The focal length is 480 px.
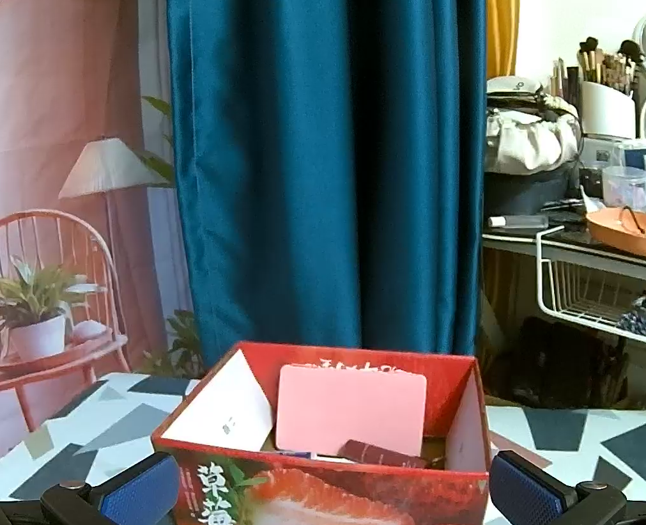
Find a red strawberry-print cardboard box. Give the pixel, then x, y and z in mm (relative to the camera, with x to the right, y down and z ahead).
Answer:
[330,512], at (6, 213, 370)

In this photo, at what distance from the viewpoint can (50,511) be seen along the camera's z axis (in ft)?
0.222

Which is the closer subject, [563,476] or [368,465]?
[368,465]

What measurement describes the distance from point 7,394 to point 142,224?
0.520 m

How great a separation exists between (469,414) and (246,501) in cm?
25.0

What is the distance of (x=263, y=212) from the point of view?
63.4cm

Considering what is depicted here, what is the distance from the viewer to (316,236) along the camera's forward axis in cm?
62.3

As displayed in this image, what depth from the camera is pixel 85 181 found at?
98.6 cm

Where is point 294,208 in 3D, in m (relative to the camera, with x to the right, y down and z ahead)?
(-0.036, -0.069, 0.605)

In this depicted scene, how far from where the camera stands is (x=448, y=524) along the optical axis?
0.348 meters

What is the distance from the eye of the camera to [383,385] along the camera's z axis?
549 millimetres

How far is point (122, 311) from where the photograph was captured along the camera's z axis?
1.092 metres

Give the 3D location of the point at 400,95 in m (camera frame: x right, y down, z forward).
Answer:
(0.097, -0.217, 0.584)

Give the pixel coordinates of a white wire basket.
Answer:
[643, 304]

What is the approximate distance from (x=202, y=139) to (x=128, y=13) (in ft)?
2.186

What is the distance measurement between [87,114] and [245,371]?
2.458 ft

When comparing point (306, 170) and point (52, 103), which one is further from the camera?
point (52, 103)

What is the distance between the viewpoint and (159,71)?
1.065 m

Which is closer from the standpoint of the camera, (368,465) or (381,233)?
(368,465)
